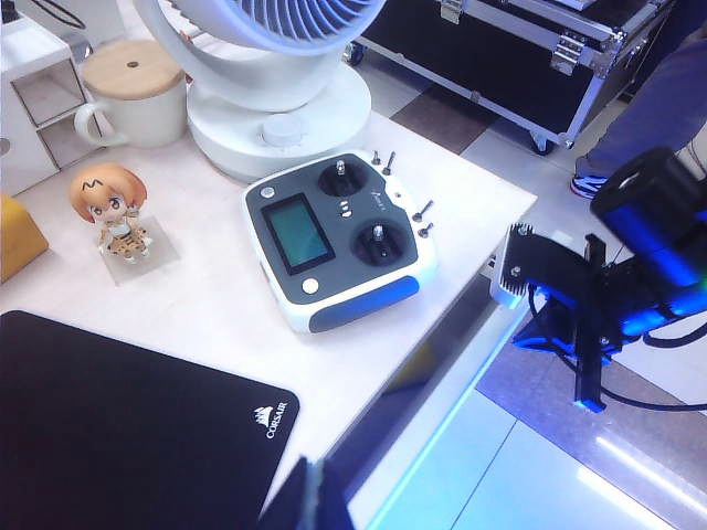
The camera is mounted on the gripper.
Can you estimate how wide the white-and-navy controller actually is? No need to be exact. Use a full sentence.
The white-and-navy controller is roughly 0.15 metres across.

